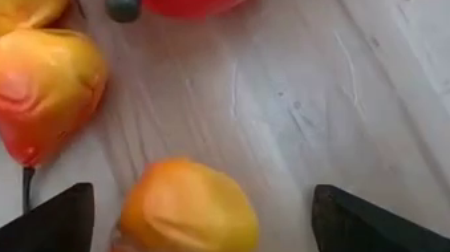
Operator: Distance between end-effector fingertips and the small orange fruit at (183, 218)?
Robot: Right now, the small orange fruit at (183, 218) is 22 millimeters from the gripper tips.
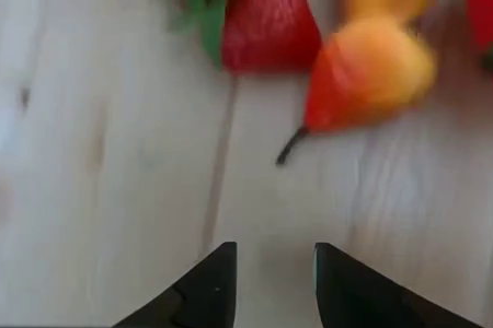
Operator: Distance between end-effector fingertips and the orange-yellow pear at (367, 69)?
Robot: Right now, the orange-yellow pear at (367, 69) is 58 millimeters from the gripper tips.
